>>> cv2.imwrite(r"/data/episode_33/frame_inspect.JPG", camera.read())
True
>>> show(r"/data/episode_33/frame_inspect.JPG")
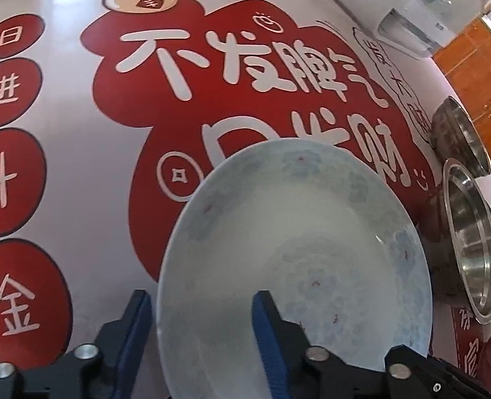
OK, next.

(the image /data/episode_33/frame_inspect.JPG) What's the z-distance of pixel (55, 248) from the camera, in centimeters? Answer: 11.0 cm.
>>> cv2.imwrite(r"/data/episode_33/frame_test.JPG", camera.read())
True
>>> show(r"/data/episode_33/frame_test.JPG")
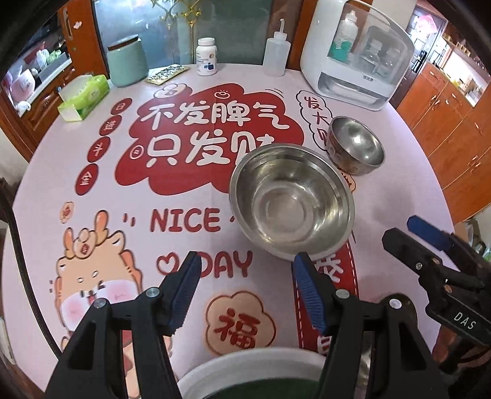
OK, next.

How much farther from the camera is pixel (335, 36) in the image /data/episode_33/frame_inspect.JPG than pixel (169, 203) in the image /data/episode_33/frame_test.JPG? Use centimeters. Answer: 7.6 cm.
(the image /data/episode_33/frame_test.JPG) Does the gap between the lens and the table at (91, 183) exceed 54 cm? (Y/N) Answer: N.
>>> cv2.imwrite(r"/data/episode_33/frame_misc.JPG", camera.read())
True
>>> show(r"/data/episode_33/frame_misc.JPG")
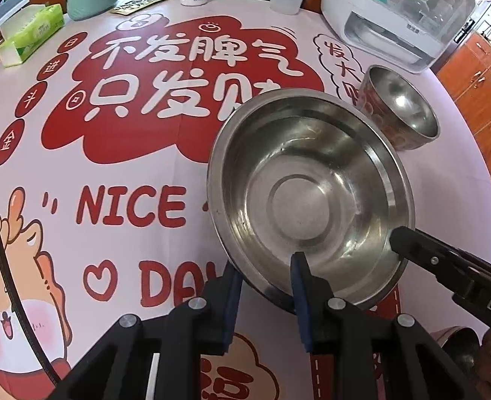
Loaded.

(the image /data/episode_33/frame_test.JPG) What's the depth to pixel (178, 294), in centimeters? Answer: 7.7 cm.
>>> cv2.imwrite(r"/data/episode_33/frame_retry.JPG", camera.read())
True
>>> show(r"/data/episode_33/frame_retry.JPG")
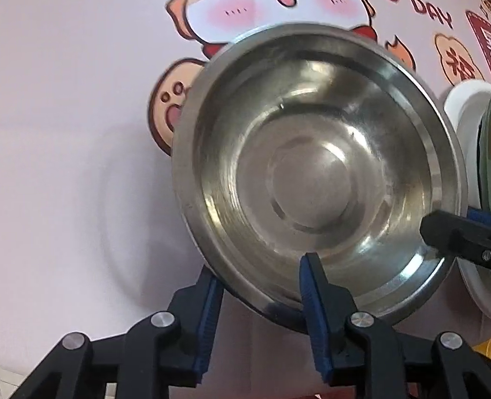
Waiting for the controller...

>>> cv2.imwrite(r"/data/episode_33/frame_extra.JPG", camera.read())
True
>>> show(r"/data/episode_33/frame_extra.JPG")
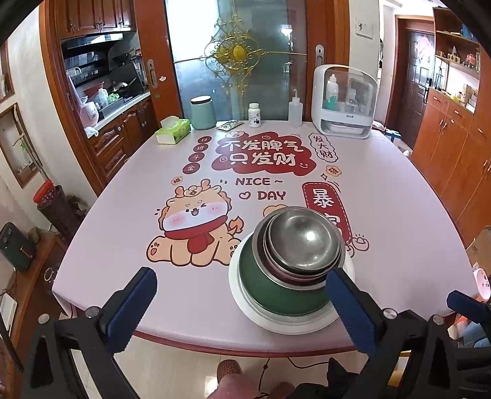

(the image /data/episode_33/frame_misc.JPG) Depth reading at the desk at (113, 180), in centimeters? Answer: 16.4 cm.
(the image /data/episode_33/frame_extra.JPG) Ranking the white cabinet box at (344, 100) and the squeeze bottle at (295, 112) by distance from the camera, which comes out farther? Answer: The squeeze bottle.
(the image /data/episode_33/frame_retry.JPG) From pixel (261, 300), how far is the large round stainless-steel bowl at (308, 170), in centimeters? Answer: 9.2 cm.
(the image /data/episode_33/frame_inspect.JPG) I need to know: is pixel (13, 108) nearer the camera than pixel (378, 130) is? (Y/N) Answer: Y.
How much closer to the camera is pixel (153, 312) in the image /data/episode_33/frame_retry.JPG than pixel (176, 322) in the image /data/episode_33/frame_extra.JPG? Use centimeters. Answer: 13.7 cm.
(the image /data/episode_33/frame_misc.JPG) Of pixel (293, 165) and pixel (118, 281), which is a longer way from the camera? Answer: Pixel (293, 165).
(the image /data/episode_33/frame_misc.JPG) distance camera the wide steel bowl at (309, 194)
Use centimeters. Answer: 17.8 cm.
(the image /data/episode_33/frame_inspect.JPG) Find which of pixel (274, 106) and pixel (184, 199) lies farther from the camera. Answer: Pixel (274, 106).
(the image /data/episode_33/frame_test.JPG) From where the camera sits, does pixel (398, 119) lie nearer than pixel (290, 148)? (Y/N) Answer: N.
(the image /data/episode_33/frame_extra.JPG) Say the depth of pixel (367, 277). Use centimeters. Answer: 32.2 cm.
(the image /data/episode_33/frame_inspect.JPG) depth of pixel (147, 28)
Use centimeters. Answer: 19.1 cm.
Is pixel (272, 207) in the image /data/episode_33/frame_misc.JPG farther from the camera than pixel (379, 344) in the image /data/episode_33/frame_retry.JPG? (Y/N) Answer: Y.
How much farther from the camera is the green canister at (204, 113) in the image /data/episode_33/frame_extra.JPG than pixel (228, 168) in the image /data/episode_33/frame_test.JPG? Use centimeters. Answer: 52.4 cm.
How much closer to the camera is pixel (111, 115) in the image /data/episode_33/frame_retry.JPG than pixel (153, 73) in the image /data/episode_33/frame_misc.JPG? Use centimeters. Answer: 5.5 cm.
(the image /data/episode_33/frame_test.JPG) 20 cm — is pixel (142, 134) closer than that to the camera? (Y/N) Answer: N.
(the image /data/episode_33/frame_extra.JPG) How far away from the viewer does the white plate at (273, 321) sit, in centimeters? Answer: 26.4 cm.
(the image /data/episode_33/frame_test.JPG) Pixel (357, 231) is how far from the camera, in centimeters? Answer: 25.0 cm.
